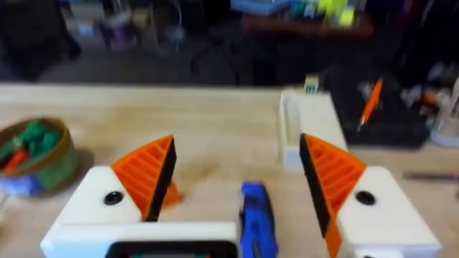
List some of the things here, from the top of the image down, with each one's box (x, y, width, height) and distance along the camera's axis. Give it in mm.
- black chair: [0, 0, 82, 80]; 1438 mm
- black chair: [190, 15, 57, 70]; 2173 mm
- black tray: [325, 69, 105, 79]; 521 mm
- orange pen: [357, 79, 26, 52]; 551 mm
- white rectangular box: [278, 90, 70, 79]; 561 mm
- small orange object: [416, 92, 21, 12]; 616 mm
- round bowl: [0, 118, 78, 78]; 441 mm
- green object: [19, 120, 43, 38]; 485 mm
- green object: [0, 140, 17, 26]; 464 mm
- red object: [4, 148, 25, 22]; 469 mm
- blue plastic object: [240, 181, 38, 77]; 373 mm

